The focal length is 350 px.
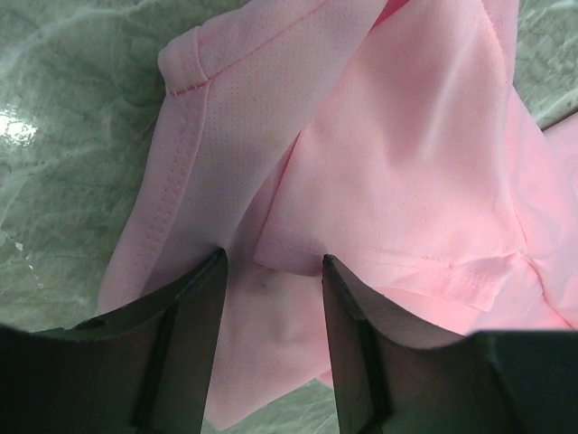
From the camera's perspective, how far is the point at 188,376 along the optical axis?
96 millimetres

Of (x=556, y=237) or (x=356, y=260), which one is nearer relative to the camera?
(x=356, y=260)

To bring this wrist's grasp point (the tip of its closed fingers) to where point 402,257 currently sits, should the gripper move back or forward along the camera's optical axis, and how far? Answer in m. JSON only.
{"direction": "forward", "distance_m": 0.035}

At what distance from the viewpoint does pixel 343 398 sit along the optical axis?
93 millimetres

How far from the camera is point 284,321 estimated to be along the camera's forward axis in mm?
174

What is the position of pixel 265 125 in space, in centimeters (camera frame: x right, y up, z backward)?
(-0.8, 3.2, -11.9)

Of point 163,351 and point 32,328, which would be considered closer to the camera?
point 163,351

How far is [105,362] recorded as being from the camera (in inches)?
2.10

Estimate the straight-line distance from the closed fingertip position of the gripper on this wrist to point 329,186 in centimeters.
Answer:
4.0

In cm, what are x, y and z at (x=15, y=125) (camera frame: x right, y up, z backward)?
(-7.8, 2.7, -10.0)

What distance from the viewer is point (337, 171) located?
15.3cm

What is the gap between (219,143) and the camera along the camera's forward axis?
11.7 cm

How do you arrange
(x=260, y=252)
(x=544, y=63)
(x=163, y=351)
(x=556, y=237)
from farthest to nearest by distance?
(x=556, y=237) → (x=544, y=63) → (x=260, y=252) → (x=163, y=351)

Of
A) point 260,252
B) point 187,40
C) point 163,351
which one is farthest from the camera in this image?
point 260,252

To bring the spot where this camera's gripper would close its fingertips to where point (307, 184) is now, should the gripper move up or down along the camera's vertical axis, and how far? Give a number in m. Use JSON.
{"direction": "up", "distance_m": 0.032}

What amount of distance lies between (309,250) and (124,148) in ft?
0.283

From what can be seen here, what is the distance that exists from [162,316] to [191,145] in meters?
0.058

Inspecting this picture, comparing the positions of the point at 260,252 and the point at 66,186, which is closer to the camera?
the point at 66,186

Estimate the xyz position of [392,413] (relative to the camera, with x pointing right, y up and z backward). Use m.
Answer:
(0.018, -0.033, -0.060)

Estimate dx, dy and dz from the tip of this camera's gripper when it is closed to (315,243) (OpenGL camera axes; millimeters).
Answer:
(19, 7, -11)

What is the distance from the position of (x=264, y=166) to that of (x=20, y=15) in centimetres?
7.8

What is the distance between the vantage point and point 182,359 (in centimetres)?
9.1

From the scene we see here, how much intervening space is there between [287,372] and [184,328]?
106 mm

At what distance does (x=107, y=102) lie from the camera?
10.7cm

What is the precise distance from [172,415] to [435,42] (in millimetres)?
143

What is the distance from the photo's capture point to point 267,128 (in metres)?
0.120

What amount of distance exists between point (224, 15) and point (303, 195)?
73 millimetres
